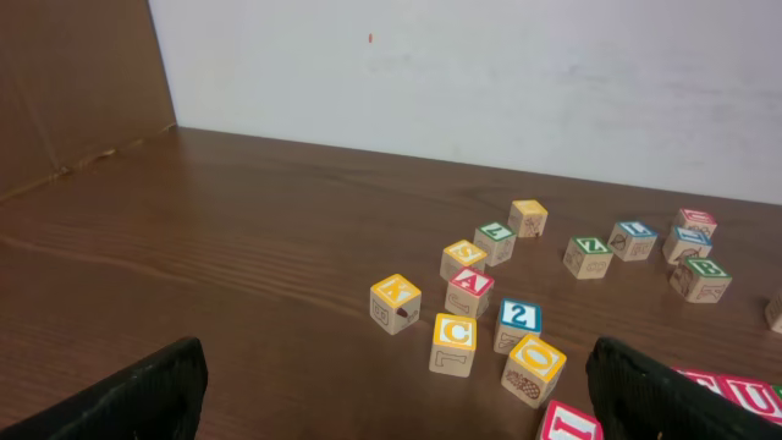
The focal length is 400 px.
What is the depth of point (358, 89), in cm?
59.9
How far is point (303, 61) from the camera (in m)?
0.597
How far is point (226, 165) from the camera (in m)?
0.567
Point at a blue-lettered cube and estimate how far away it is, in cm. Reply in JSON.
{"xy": [519, 319], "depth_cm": 29.2}
